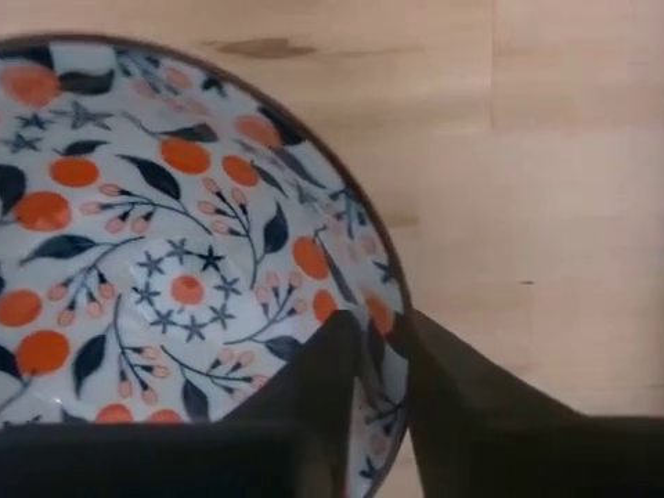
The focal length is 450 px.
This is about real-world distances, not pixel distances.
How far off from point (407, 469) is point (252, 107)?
0.14m

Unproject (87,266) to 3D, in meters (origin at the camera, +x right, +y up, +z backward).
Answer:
(-0.070, -0.005, -0.128)

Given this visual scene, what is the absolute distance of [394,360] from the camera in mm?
95

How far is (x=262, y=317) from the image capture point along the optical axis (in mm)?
134

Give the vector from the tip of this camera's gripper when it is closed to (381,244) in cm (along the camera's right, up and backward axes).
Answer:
(-0.2, 2.0, 2.7)

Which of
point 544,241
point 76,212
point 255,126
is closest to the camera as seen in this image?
point 255,126

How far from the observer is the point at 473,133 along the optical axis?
0.448 ft

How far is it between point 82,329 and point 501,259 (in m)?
0.13

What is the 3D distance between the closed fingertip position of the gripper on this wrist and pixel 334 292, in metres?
0.01

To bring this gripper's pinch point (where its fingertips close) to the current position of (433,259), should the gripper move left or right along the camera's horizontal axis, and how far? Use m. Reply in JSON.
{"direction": "right", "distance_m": 0.022}

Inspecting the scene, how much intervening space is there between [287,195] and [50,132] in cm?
5.4

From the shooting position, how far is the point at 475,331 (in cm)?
15.2

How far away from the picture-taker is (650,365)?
0.15 m

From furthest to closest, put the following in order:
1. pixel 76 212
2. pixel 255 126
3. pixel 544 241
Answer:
pixel 544 241
pixel 76 212
pixel 255 126

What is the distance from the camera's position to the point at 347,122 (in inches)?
5.34

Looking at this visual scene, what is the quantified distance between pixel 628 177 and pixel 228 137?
123 mm

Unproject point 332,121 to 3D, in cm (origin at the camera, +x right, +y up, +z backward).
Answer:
(0.0, 3.9, -13.6)

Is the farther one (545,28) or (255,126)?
(545,28)

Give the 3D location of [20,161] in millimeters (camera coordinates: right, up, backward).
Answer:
(-71, 20, -101)

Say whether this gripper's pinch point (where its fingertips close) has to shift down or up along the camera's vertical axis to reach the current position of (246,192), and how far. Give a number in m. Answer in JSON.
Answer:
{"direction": "up", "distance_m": 0.034}

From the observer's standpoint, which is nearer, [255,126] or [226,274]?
[255,126]

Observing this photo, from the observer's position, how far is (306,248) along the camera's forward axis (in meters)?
0.12

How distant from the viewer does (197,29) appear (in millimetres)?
129

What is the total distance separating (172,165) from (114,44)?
43 millimetres

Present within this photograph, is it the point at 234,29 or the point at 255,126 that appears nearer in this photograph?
the point at 255,126

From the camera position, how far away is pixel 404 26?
0.13m
